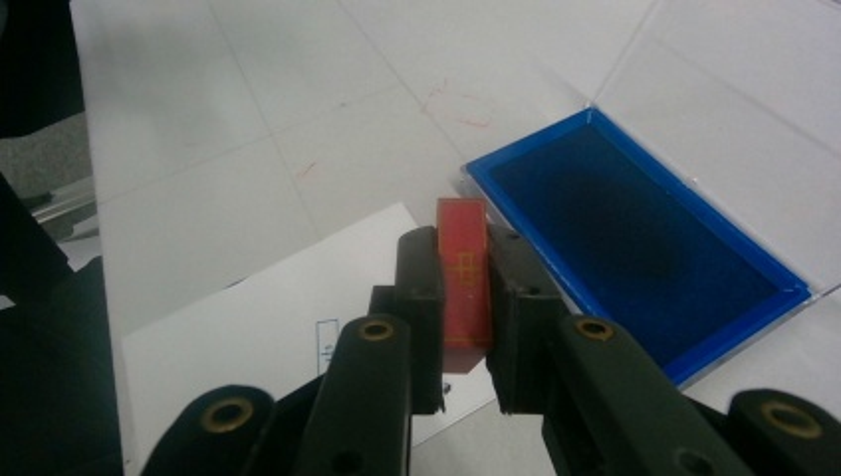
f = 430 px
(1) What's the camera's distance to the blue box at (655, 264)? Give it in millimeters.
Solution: Depth: 184 mm.
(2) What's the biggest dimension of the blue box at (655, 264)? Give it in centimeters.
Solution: My estimate is 13.1 cm.
